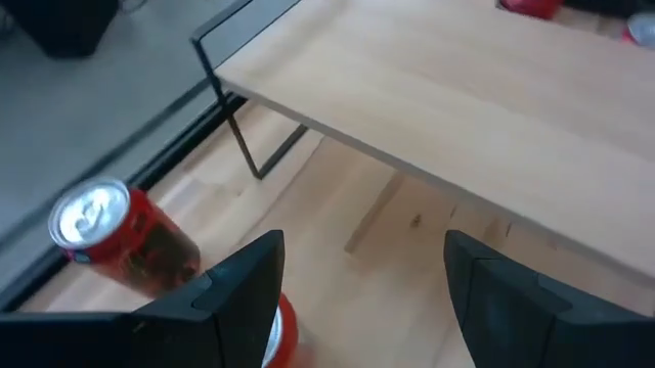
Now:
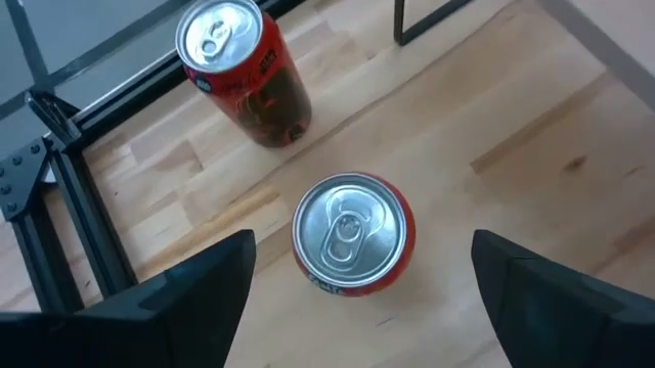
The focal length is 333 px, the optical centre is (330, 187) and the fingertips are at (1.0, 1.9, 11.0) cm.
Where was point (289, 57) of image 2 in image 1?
[162, 214]
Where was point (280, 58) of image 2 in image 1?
[153, 217]
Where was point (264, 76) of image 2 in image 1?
[140, 235]
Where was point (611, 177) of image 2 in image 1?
[442, 222]
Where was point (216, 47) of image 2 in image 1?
[89, 223]
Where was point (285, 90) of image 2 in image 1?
[166, 241]
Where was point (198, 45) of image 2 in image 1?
[71, 226]
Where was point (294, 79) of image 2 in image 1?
[171, 230]
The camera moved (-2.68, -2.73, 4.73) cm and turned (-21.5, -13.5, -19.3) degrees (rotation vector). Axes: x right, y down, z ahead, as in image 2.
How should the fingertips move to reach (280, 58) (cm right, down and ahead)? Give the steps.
Same point in image 1: (153, 217)
Lens distortion: small, but the shift is too small to rely on once the turn is undone
Depth by eye ≈ 20.7 cm
Right of the camera = (x - centre x) * depth / focal length = (280 - 330) * 20.7 / 333 = -3.1 cm
Down from the camera = (y - centre y) * depth / focal length = (58 - 187) * 20.7 / 333 = -8.0 cm
From the fingertips = (right, down, depth) - fingertips = (-3.1, -8.0, 20.7) - (1.0, 1.9, 11.0) = (-4.1, -9.9, 9.7) cm
Between the fingers? no
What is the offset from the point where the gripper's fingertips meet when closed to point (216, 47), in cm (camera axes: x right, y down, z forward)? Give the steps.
Same point in image 1: (89, 223)
Lens distortion: small, but the shift is too small to rely on once the turn is undone
Depth by eye ≈ 19.1 cm
Right of the camera = (x - centre x) * depth / focal length = (216 - 330) * 19.1 / 333 = -6.5 cm
Down from the camera = (y - centre y) * depth / focal length = (47 - 187) * 19.1 / 333 = -8.0 cm
From the fingertips = (right, down, depth) - fingertips = (-6.5, -8.0, 19.1) - (1.0, 1.9, 11.0) = (-7.5, -9.9, 8.1) cm
Between the fingers? no
